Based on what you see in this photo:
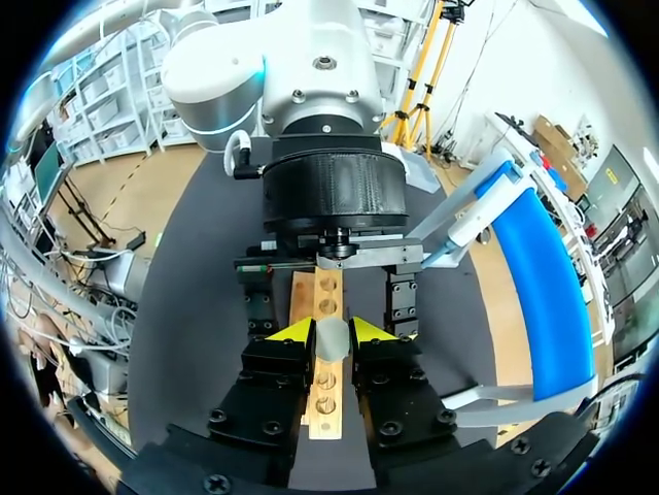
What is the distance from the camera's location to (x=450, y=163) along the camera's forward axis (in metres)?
2.170

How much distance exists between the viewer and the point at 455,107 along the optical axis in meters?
1.798

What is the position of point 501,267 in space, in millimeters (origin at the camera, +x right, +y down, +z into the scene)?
(1448, 234, 1451)

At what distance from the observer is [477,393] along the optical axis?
246 millimetres

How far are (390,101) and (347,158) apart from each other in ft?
6.453

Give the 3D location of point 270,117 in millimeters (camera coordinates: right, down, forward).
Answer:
(-45, -88, 133)

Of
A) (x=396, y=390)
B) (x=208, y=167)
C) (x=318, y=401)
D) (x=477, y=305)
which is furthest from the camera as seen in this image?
(x=208, y=167)

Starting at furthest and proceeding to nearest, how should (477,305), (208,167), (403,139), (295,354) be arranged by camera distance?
(403,139) → (208,167) → (477,305) → (295,354)

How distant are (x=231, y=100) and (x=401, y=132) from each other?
5.857 feet

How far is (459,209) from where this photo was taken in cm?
26.4

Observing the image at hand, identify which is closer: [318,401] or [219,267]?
[318,401]

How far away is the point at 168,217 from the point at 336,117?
1.682 m

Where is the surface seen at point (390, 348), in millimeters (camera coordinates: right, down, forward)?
(30, 57, 102)

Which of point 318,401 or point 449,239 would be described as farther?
point 449,239

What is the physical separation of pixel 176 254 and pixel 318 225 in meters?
0.406

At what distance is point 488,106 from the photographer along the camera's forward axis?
169.6 centimetres

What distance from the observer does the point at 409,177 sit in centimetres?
48.6

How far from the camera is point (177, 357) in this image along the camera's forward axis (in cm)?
24.5

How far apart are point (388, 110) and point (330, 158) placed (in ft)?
5.926

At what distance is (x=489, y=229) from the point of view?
167.8cm

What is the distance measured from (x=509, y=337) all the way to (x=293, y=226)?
1.804 m

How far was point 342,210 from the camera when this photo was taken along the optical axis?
2.87 inches
